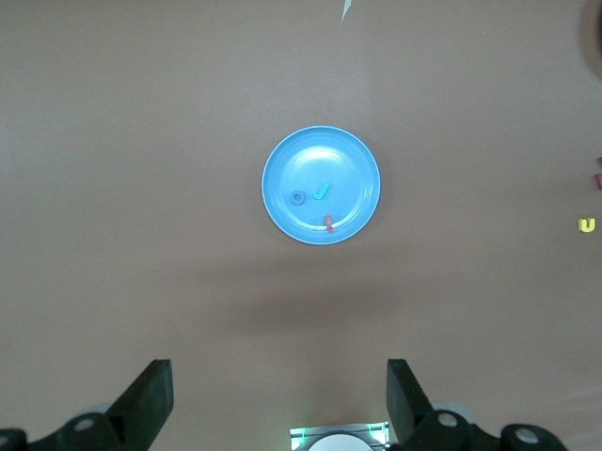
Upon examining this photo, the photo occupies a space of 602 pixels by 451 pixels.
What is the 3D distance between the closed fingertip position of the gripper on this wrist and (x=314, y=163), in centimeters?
49.1

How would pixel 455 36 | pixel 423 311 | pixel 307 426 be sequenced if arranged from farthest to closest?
pixel 307 426, pixel 423 311, pixel 455 36

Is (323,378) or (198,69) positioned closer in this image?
(198,69)

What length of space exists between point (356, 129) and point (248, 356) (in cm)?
46.1

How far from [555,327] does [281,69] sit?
0.684 metres

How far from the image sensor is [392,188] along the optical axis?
634 millimetres

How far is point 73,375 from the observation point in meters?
0.698

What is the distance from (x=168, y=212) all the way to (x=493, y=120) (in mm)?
581

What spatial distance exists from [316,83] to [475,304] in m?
0.489

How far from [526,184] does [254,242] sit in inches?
19.21

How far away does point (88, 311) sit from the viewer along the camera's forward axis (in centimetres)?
67.5

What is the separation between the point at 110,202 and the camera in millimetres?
639

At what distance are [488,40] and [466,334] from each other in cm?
51.5

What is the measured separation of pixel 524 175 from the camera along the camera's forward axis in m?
0.629

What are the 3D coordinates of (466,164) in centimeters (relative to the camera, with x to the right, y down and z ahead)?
(28.0, -11.2, 62.6)

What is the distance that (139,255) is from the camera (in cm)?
65.6

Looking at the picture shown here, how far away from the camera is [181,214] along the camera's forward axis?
0.643m

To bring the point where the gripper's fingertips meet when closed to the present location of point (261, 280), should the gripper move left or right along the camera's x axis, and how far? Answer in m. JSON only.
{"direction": "left", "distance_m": 0.068}

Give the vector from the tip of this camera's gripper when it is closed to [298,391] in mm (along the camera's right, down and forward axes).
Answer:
(0, 251, 539)

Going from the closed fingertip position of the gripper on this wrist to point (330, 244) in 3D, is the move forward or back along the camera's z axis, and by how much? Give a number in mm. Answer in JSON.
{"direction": "forward", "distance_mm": 487}

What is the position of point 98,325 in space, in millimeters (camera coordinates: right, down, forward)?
(-387, 181, 680)

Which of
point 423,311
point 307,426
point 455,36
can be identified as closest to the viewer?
point 455,36

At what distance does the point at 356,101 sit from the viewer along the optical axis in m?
0.608

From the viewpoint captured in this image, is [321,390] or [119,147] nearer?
[119,147]

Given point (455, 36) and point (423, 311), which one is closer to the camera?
point (455, 36)

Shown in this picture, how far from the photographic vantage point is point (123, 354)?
2.265 feet

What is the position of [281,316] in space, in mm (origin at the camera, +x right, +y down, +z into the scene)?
(-41, 160, 676)
